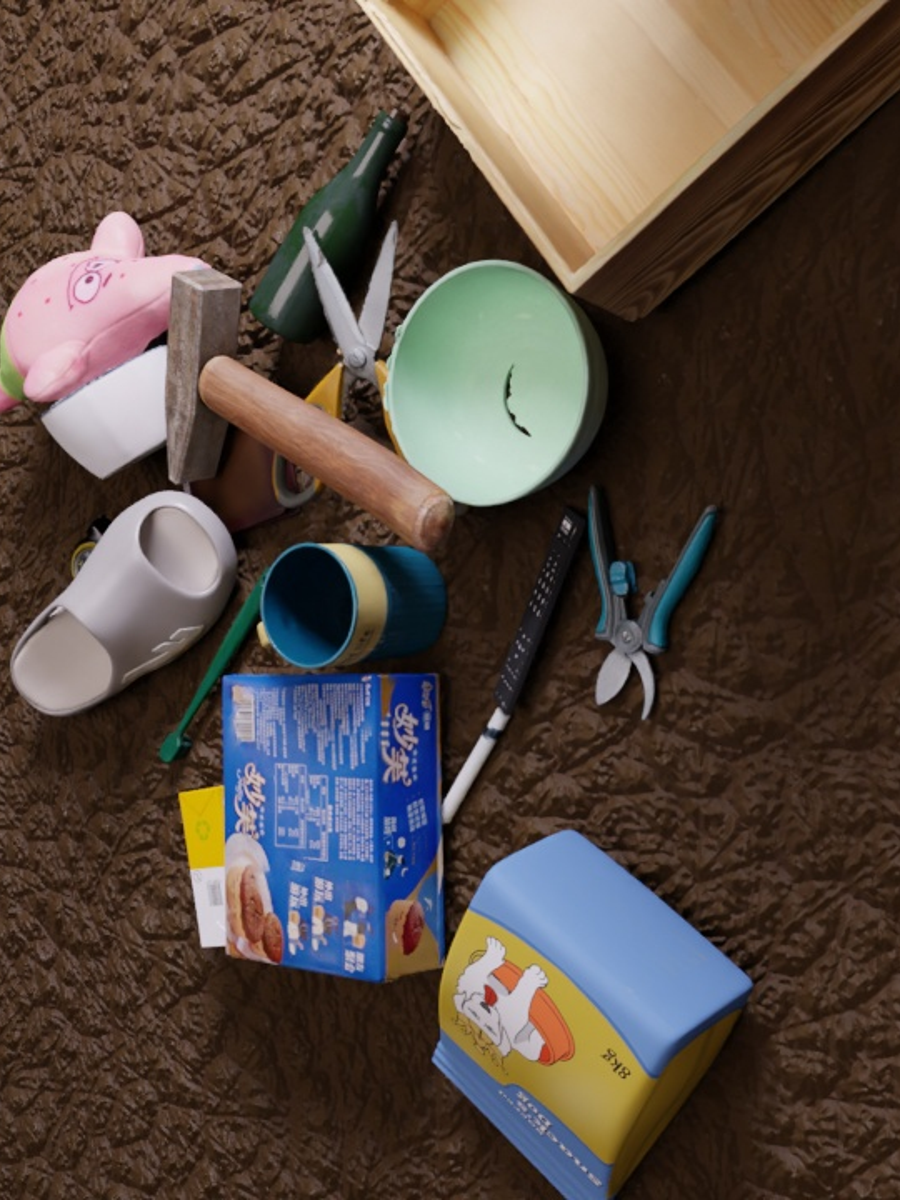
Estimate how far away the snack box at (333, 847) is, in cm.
107.3
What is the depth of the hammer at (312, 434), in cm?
103.9
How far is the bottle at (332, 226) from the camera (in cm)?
107.2
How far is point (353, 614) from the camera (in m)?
1.01
